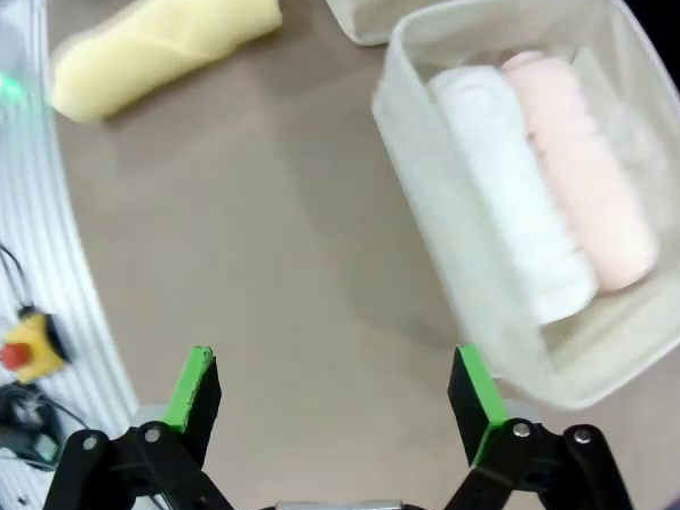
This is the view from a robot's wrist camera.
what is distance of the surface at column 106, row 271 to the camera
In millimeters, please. About 362 mm.
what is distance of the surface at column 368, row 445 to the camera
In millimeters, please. About 343 mm.
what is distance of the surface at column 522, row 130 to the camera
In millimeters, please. About 288 mm.
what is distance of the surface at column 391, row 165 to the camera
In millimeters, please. About 358 mm.
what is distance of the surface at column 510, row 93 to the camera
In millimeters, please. About 283 mm.
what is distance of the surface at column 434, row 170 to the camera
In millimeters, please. About 280 mm.
